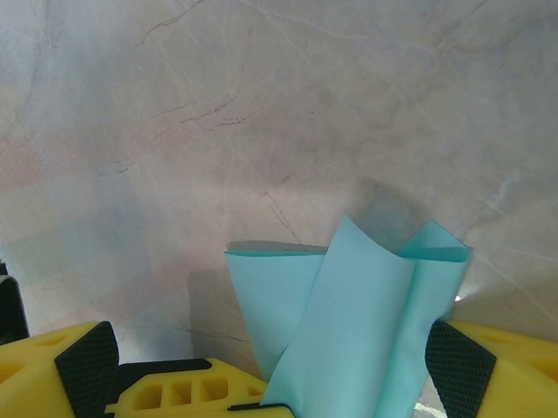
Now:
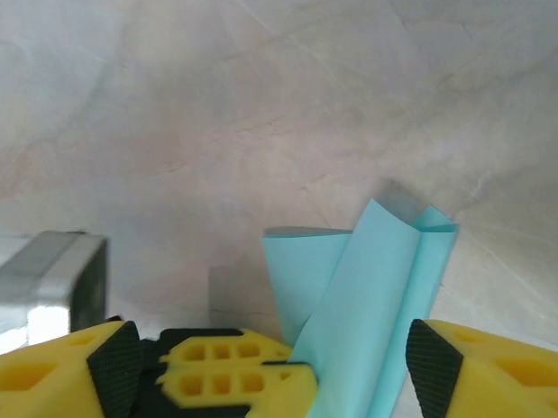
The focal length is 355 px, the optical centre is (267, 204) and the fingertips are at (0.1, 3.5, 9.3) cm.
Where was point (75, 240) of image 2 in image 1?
out of view
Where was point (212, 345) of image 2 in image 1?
[172, 383]
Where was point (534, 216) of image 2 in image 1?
out of view
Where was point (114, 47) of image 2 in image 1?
[41, 22]
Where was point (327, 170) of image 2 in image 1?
[292, 171]
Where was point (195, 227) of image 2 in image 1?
[153, 236]
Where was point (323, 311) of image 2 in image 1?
[299, 345]
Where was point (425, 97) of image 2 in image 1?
[418, 62]
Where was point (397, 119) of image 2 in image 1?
[378, 97]
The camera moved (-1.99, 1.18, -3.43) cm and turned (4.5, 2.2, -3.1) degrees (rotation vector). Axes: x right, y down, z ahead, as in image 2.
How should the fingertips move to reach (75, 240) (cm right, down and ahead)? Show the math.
In image 1: out of view, so can't triangulate
Depth ≈ 12.9 cm
Right of the camera = (x − centre x) × depth / focal length = (75 − 267) × 12.9 / 355 = -7.0 cm
Down from the camera = (y − centre y) × depth / focal length = (240 − 204) × 12.9 / 355 = 1.3 cm
From the fingertips = (right, down, depth) − fingertips = (-7.0, 1.3, 12.9) − (0.1, 3.5, 9.3) = (-7.1, -2.2, 3.6) cm
Between the fingers? no
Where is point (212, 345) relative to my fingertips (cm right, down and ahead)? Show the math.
In image 1: (172, 383)
Lens distortion: small
With the camera's turn undone = (172, 383) rotated by (-4.5, -2.2, 3.1) degrees = (142, 416)
Shift in y = 416 − 345 = 71 px
Pixels from centre = 416 − 204 = 212 px
Depth = (focal length × move down − pixels from centre × move ahead) / shift = (355 × 1.18 − 212 × (-3.43)) / 71 = (418.9 − (-727.16)) / 71 = 1146.06 / 71 = 16.1 cm
Right of the camera = (x − centre x) × depth / focal length = (212 − 267) × 16.1 / 355 = -2.5 cm
Down from the camera = (y − centre y) × depth / focal length = (345 − 204) × 16.1 / 355 = 6.4 cm
From the fingertips = (right, down, depth) − fingertips = (-2.5, 6.4, 16.1) − (0.1, 3.5, 9.3) = (-2.6, 2.9, 6.8) cm
Between the fingers? no
